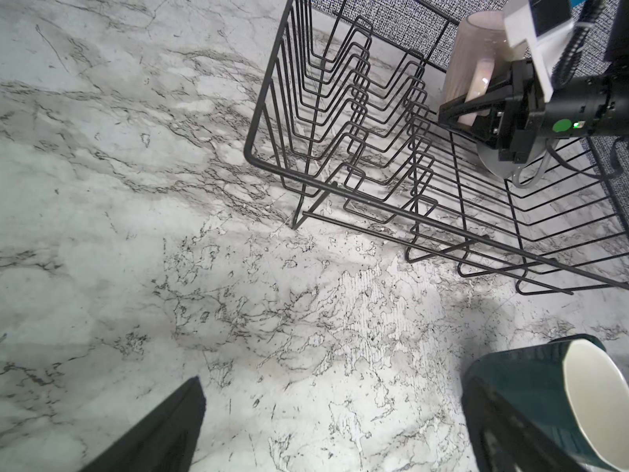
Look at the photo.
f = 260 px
1. How far away does the spot at pixel 190,421 sit from the point where this was shot? Tell me briefly.
9.1 centimetres from the camera.
2. Say the depth of the dark teal mug. Tell me briefly. (Use unknown if it's out of view.)
That's 20.1 centimetres.
3. Can you measure the spot at pixel 166,131 to the pale pink mug located at 470,53? Tell me briefly. (Use unknown if it's out of view.)
Roughly 36.4 centimetres in a straight line.
4. What's the camera's distance to the spot at pixel 529,404? Tell me briefly.
Depth: 20.3 centimetres.
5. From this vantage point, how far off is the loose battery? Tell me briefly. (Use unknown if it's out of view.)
unknown
